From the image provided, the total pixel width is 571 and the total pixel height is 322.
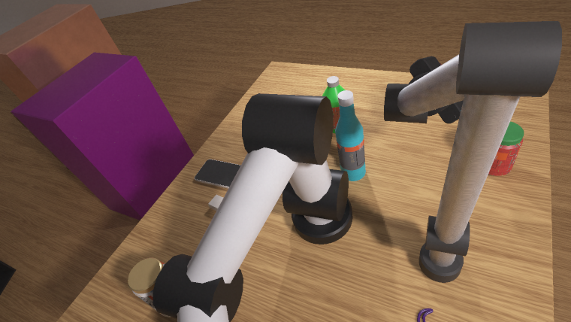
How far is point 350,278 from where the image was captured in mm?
650

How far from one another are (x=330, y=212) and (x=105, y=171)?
1162 mm

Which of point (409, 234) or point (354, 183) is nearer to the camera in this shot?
point (409, 234)

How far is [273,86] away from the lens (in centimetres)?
115.2

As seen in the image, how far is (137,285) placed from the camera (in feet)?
1.960

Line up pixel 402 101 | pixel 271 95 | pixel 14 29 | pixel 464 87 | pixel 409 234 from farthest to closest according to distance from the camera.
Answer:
pixel 14 29 → pixel 409 234 → pixel 271 95 → pixel 402 101 → pixel 464 87

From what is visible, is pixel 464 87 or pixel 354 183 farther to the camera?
pixel 354 183

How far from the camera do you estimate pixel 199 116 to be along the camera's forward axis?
87.51 inches

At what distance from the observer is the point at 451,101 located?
347mm

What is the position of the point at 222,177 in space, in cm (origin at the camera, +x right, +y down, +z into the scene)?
(-16.5, 4.4, 89.8)

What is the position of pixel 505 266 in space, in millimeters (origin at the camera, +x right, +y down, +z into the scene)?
(399, 192, 601)

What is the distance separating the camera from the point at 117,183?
1508 millimetres

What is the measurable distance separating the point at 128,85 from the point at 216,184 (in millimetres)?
840

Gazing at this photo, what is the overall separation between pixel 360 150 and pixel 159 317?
1.743 feet

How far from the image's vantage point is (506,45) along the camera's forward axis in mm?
240

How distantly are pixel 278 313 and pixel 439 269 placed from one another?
0.302 m

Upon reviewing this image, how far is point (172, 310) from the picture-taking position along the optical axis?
1.786 feet

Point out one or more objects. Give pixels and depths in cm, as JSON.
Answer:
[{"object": "bottle", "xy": [350, 138], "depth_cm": 70.8}, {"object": "phone", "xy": [217, 173], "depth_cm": 91.3}]
